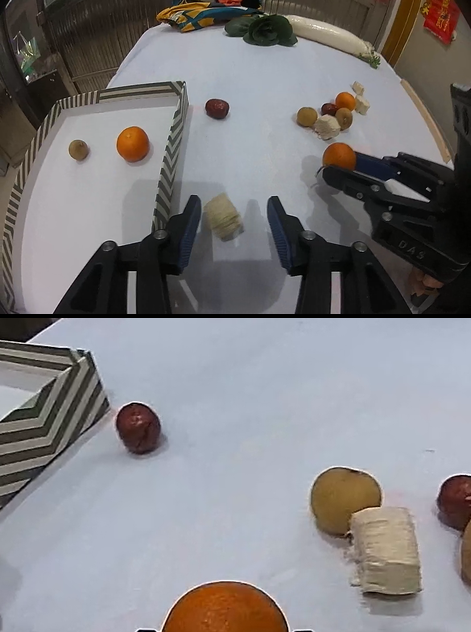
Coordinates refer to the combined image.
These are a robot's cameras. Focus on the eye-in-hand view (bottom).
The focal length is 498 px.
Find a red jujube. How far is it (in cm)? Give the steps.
Location: (139, 426)
Opposite edges: (127, 403), (151, 453)
Apparent span = √((151 - 127)² + (453 - 403)²) = 55 px
Physical span ≈ 2.6 cm
Depth = focal length × physical span / apparent span = 498 × 2.6 / 55 = 23.5 cm
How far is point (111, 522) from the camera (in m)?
0.20
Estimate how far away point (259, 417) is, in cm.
23.2
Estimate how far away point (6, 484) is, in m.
0.22
